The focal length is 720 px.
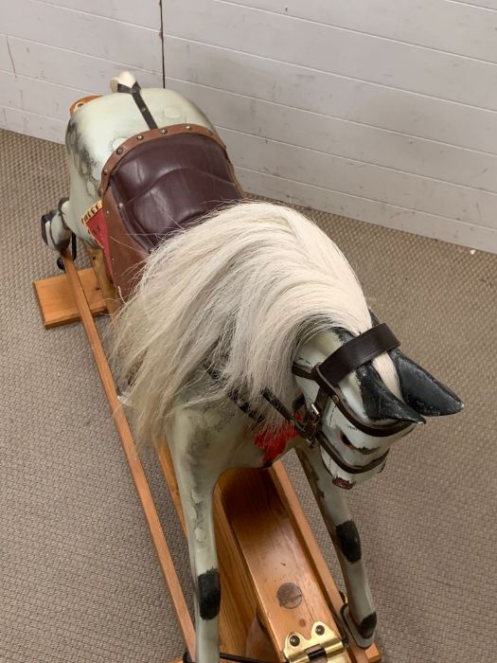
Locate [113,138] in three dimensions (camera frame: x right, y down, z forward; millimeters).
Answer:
(-242, -344, 1294)

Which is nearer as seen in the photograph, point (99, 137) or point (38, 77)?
point (99, 137)

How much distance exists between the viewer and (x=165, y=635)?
158 cm

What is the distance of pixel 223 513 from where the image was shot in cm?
130

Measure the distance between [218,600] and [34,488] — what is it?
757 millimetres

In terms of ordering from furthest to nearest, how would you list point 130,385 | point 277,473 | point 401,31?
point 401,31 > point 277,473 > point 130,385

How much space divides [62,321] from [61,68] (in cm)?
73

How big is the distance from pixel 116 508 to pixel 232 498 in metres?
0.56

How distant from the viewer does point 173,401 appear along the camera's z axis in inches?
40.2

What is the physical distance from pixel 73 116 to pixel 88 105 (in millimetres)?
50

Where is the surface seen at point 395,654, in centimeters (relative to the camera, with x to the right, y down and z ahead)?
(32, 71, 160)

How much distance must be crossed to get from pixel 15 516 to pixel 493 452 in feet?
3.89

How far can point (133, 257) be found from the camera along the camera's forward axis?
1.18 metres

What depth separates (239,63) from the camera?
187cm

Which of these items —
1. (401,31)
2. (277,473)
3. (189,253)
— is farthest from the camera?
(401,31)

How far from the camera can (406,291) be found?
2.10 meters

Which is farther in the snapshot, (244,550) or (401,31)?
(401,31)

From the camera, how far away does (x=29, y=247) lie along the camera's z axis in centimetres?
206

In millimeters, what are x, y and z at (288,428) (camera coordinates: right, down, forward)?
(56, 137, 1020)

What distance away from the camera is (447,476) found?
1.80 m

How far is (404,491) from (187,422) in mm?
938

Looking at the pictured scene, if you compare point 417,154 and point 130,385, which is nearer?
point 130,385

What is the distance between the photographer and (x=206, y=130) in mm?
1305
